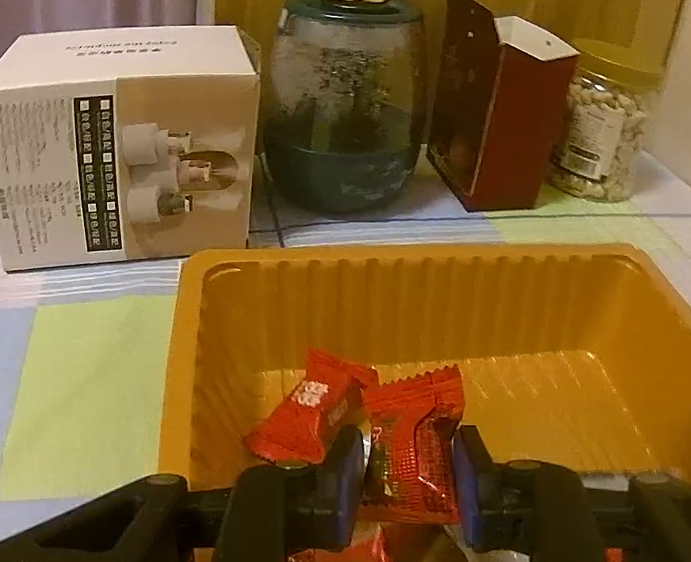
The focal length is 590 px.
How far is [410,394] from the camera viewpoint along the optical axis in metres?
0.162

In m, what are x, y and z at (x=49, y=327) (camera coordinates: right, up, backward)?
(-0.185, -0.028, -0.337)

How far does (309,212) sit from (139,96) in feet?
0.575

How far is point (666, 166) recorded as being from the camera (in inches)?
24.81

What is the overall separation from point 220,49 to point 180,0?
92.1 cm

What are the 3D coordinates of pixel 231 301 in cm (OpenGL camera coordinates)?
(-5.9, -1.0, -30.5)

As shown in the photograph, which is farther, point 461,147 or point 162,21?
point 162,21

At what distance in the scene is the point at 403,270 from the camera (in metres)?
0.317

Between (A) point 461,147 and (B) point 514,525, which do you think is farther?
(A) point 461,147

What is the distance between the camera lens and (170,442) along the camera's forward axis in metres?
0.208

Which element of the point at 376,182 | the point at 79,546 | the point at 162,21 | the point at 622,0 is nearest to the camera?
the point at 79,546

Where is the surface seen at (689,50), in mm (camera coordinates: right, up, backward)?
(387, 271, -563)

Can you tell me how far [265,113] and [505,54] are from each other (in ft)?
0.604

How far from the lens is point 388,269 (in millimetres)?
315

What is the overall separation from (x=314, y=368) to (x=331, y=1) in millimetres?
258

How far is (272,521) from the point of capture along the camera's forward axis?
3.22 inches

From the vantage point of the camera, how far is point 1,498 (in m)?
0.240

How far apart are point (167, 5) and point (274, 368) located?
1.091 metres

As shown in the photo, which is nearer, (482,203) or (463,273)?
(463,273)

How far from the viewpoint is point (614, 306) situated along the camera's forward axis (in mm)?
338

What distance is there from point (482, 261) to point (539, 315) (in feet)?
0.178

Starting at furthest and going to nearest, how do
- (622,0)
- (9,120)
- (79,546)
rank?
(622,0) > (9,120) > (79,546)

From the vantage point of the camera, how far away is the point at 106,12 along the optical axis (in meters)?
1.113
